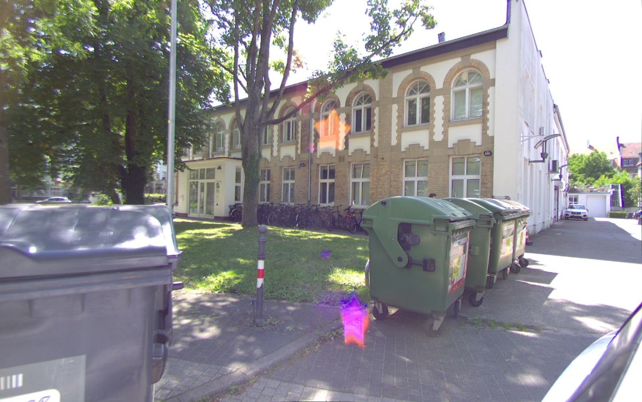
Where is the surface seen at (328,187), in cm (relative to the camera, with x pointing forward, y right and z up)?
(1802, 65, 49)

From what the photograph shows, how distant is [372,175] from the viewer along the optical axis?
52.5 ft

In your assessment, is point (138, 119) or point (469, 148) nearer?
point (469, 148)

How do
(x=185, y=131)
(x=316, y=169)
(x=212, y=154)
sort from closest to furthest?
(x=185, y=131), (x=316, y=169), (x=212, y=154)

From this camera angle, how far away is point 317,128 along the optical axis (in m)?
18.3

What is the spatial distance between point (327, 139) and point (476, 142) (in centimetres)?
747

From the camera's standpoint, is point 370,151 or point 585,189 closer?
point 370,151

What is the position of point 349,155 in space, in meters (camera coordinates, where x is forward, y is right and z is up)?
(16.87, 1.69, 2.01)

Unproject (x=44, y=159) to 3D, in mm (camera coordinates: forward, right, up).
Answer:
(12852, -10545, 1389)

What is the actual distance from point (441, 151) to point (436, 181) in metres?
1.19

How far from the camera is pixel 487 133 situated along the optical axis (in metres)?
12.9

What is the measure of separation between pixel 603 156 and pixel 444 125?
3530 inches

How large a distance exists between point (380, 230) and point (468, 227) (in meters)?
1.12

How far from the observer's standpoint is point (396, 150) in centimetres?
1524

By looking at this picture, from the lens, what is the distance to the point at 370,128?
1639cm

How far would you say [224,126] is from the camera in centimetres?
2366

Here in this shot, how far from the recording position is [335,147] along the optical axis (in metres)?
17.5

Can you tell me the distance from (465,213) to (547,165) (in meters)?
19.8

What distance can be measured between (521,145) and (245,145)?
10662 mm

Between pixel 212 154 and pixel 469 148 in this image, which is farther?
pixel 212 154

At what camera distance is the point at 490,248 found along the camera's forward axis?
5.12 metres

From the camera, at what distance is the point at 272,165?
66.9ft

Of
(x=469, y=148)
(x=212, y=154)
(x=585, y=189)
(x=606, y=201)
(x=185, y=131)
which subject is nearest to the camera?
(x=469, y=148)
